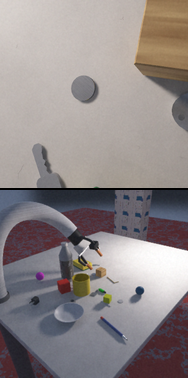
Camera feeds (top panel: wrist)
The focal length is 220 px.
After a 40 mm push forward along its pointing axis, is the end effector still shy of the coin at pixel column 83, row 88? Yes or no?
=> yes
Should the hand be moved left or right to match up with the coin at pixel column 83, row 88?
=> left
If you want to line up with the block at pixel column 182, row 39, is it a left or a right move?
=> right
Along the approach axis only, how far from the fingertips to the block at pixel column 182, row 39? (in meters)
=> 0.025
